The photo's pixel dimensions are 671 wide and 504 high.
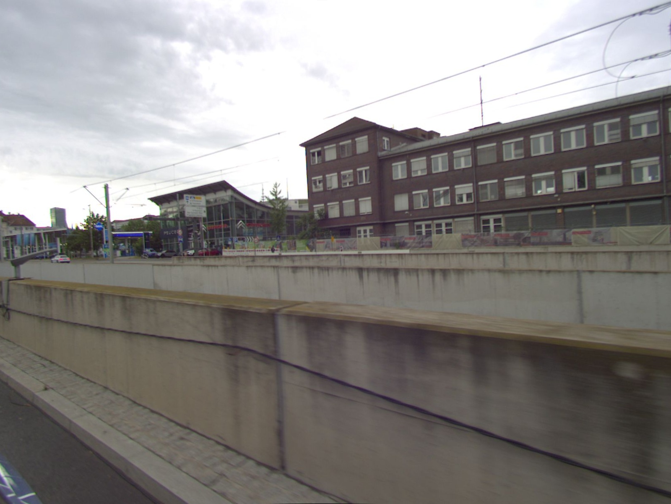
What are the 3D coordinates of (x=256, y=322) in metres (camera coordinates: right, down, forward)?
(-3.33, 2.86, 17.39)

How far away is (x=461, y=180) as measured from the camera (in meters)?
46.6

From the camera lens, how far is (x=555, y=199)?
134 ft

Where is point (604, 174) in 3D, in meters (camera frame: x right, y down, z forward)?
(24.23, -6.84, 38.41)

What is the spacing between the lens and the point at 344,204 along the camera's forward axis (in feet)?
184

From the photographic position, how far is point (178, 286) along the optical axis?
21316 millimetres

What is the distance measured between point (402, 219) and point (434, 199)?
15.3 ft

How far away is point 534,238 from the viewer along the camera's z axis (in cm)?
3883

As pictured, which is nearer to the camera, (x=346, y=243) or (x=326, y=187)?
(x=346, y=243)

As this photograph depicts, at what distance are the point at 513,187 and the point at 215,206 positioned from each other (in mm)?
49159

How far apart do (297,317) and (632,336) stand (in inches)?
400

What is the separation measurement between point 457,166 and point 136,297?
43.0 m

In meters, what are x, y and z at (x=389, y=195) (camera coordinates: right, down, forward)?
(6.78, -6.79, 52.54)

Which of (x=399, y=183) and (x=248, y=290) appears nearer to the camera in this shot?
(x=248, y=290)

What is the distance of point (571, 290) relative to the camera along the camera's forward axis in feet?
32.4

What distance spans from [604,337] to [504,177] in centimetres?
3736

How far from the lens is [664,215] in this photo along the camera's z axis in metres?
35.7

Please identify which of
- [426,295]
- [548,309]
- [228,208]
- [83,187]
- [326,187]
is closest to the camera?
[548,309]

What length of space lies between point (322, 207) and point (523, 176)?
26.1 metres

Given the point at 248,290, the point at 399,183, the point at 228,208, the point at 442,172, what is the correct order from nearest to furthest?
1. the point at 248,290
2. the point at 442,172
3. the point at 399,183
4. the point at 228,208

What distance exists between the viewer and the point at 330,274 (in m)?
14.5

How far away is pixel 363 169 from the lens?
53.7m

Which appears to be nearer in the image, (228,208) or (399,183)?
(399,183)
